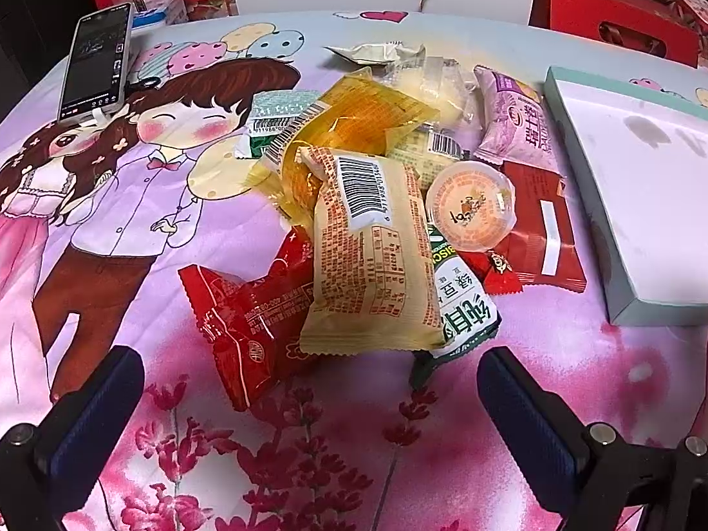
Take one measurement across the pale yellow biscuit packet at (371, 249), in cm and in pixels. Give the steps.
Real size ≈ 5.1 cm
Edge pixels: (314, 250), (430, 248)
Size in the image = √((430 - 314)² + (250 - 248)²) = 116 px
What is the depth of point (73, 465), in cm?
6.2
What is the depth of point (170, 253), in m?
0.234
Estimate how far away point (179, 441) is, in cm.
16.7
